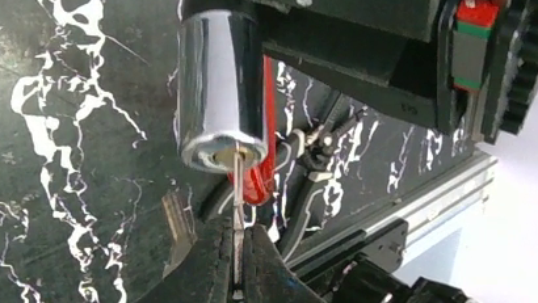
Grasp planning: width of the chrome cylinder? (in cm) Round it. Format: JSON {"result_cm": 2}
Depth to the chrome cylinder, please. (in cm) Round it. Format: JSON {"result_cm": 15}
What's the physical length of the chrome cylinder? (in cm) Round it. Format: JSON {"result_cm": 5}
